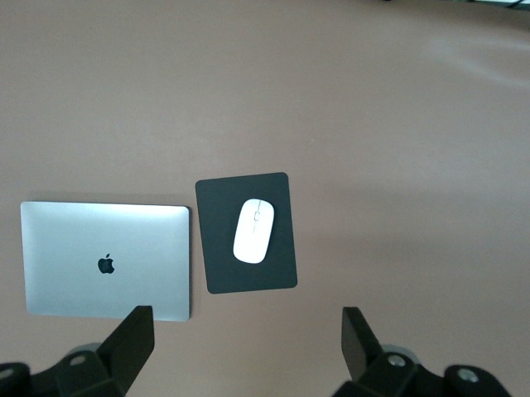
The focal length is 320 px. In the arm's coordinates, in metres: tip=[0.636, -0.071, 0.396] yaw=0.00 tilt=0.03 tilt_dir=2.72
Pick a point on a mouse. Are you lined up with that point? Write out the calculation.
Mouse: pixel (254, 231)
Where the gripper would land: (267, 221)
Gap right in the image ~ -0.023 m
Gap up in the image ~ -0.018 m
Image right, in the arm's axes = (cos(yaw), sin(yaw)) = (cos(0.00), sin(0.00)) = (1.000, 0.000)
Image up, in the arm's axes = (-sin(yaw), cos(yaw)) = (0.000, 1.000)
Move = gap right * image right + gap up * image up = -0.023 * (1.000, 0.000) + (-0.018) * (0.000, 1.000) = (-0.023, -0.018) m
Goal = tip + move = (0.636, -0.071) + (-0.023, -0.018) = (0.613, -0.089) m
Distance to move = sqrt((-0.023)**2 + (-0.018)**2) = 0.029 m
Lined up (within 0.02 m)? 0.029 >= 0.02, so no
